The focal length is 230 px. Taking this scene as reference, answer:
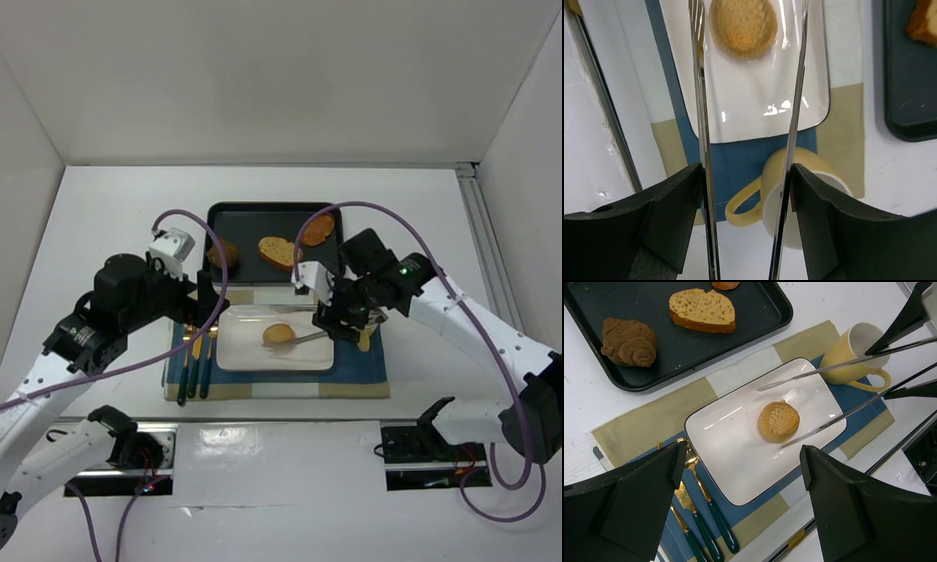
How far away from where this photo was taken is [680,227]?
0.108m

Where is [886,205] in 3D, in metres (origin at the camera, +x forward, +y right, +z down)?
(0.317, 0.182, 0.093)

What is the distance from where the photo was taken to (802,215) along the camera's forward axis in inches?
4.59

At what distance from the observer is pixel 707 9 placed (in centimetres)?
22.5

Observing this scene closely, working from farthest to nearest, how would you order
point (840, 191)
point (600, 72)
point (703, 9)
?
point (600, 72), point (703, 9), point (840, 191)

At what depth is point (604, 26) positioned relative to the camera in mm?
241

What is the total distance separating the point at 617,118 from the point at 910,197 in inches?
15.74

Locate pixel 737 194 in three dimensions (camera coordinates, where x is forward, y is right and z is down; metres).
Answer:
(0.246, -0.020, 0.060)

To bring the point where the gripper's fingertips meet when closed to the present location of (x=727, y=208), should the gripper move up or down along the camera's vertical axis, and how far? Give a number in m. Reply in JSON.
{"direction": "down", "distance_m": 0.050}

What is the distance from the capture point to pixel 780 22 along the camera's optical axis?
23.4 cm

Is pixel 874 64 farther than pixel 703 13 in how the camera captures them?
Yes

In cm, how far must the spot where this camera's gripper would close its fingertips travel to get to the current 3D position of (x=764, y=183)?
7.4

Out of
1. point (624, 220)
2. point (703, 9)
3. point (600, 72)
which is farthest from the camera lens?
point (600, 72)

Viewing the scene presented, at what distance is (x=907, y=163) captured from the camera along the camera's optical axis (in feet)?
0.984

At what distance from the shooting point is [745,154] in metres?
0.281

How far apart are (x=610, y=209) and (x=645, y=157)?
0.228 meters

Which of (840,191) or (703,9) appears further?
(703,9)

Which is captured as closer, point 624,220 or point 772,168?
point 624,220

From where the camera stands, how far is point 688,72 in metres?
0.238

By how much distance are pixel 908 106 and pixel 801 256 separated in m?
0.251

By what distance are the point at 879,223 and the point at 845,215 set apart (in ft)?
0.072

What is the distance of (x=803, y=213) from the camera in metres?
0.113

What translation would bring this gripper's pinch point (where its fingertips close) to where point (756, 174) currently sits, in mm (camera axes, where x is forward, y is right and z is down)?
(141, 7, 27)

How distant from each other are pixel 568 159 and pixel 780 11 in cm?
30.3

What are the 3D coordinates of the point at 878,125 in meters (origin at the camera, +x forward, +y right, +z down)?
(0.282, 0.153, -0.016)

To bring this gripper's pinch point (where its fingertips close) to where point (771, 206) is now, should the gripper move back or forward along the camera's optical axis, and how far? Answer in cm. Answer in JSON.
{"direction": "forward", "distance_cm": 5.7}

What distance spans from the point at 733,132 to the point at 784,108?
0.203 feet
